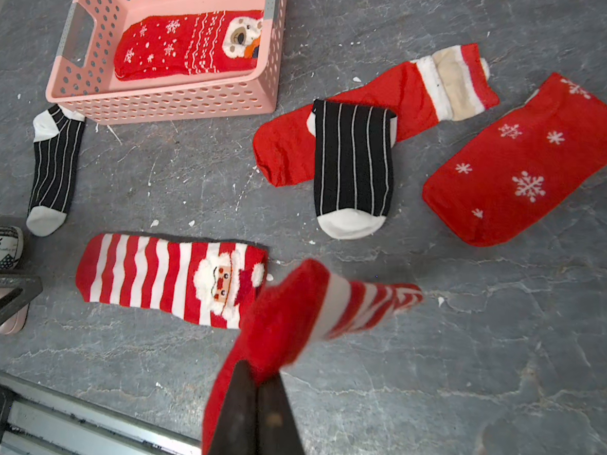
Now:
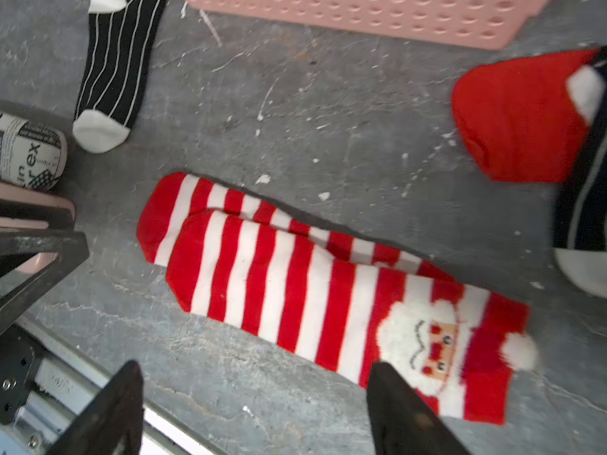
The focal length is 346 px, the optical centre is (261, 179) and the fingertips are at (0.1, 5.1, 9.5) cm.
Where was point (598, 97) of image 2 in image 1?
[315, 127]
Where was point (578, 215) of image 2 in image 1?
[322, 194]
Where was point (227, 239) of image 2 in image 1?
[129, 266]
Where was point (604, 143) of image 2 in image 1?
[322, 151]
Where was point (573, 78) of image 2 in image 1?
[308, 119]
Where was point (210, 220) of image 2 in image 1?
[119, 258]
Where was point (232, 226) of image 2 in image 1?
[132, 257]
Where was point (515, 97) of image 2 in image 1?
[282, 137]
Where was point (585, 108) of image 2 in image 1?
[316, 134]
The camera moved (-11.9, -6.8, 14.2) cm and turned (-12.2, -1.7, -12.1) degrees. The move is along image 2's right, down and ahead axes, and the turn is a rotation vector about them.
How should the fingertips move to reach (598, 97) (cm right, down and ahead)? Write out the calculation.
Same point in image 1: (315, 127)
Lens distortion: small
Without the rotation = (315, 127) rotated by (12.2, 1.7, 12.1) degrees = (347, 63)
Shift in x = 347 − 598 = -251 px
Pixels from centre = 347 − 261 = 86 px
Depth = (focal length × move right − pixels from centre × move ahead) ÷ shift = (346 × (-11.9) − 86 × 14.2) ÷ (-251) = (-4117.4 − 1221.2) ÷ (-251) = -5338.6 ÷ (-251) = 21.3 cm
Right of the camera ≈ 20.8 cm
Down from the camera ≈ -4.7 cm
Offset = (right, down, depth) − fingertips = (20.8, -4.7, 21.3) − (0.1, 5.1, 9.5) = (20.7, -9.8, 11.8) cm
Would the fingertips close on that exact spot? no
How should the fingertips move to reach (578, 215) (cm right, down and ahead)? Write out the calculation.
Same point in image 1: (322, 194)
Lens distortion: small
Without the rotation = (322, 194) rotated by (12.2, 1.7, 12.1) degrees = (337, 134)
Shift in x = 337 − 578 = -241 px
Pixels from centre = 337 − 261 = 76 px
Depth = (focal length × move right − pixels from centre × move ahead) ÷ shift = (346 × (-11.9) − 76 × 14.2) ÷ (-241) = (-4117.4 − 1079.2) ÷ (-241) = -5196.6 ÷ (-241) = 21.6 cm
Right of the camera ≈ 19.9 cm
Down from the camera ≈ 2.1 cm
Offset = (right, down, depth) − fingertips = (19.9, 2.1, 21.6) − (0.1, 5.1, 9.5) = (19.8, -3.0, 12.1) cm
Would the fingertips close on that exact spot? no
